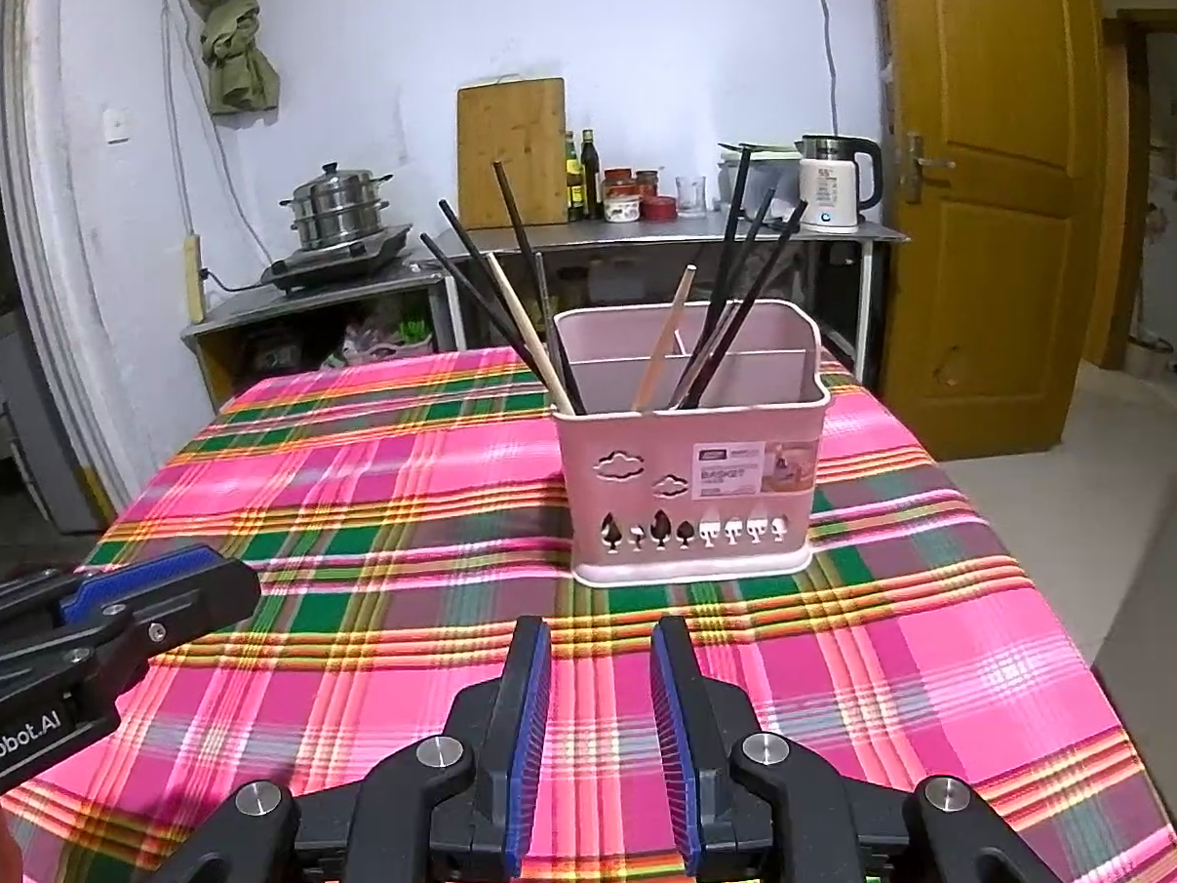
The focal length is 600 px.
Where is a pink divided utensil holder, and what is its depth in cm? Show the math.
Position in the image: (672, 494)
Endpoints: (560, 450), (821, 433)
Apparent size = sqrt((821 - 560)**2 + (450 - 433)**2) = 262 px
Actual size ~ 14.0 cm
Depth = focal length * actual size / apparent size = 600 * 14.0 / 262 = 32.1 cm
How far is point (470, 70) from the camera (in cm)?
140.6
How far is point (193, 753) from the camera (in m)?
0.255
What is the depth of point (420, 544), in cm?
40.3
